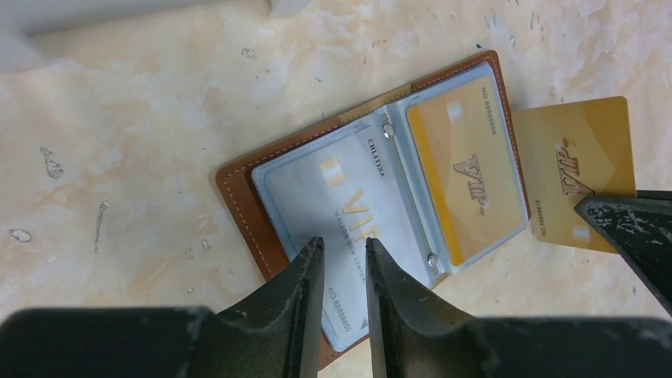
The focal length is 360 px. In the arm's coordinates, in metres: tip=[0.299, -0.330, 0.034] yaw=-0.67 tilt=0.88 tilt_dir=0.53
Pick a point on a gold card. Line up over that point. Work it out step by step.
Gold card: at (573, 140)
Where the gripper would land: (336, 243)
Error right in the picture ≈ 0.122 m
Error up in the picture ≈ 0.048 m
Picture right, in the arm's axes = (cos(yaw), sin(yaw)) = (cos(-0.67), sin(-0.67)) = (0.784, -0.621)
Picture up, in the arm's axes = (-sin(yaw), cos(yaw)) = (0.621, 0.784)
Move = error right * picture right + error up * picture up = 0.122 * (0.784, -0.621) + 0.048 * (0.621, 0.784) = (0.125, -0.038) m
Target = tip + move = (0.299, -0.330) + (0.125, -0.038) = (0.424, -0.368) m
Distance to move = sqrt(0.125^2 + (-0.038)^2) = 0.131 m
Already lined up (within 0.02 m)? 0.131 >= 0.02, so no
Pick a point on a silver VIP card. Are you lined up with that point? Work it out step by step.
Silver VIP card: at (327, 186)
Where the gripper would land: (336, 243)
Error right in the picture ≈ -0.003 m
Error up in the picture ≈ 0.025 m
Picture right, in the arm's axes = (cos(yaw), sin(yaw)) = (cos(-0.67), sin(-0.67)) = (0.784, -0.621)
Picture up, in the arm's axes = (-sin(yaw), cos(yaw)) = (0.621, 0.784)
Move = error right * picture right + error up * picture up = -0.003 * (0.784, -0.621) + 0.025 * (0.621, 0.784) = (0.013, 0.021) m
Target = tip + move = (0.299, -0.330) + (0.013, 0.021) = (0.312, -0.309) m
Distance to move = sqrt(0.013^2 + 0.021^2) = 0.025 m
Lined up (within 0.02 m)? 0.025 >= 0.02, so no
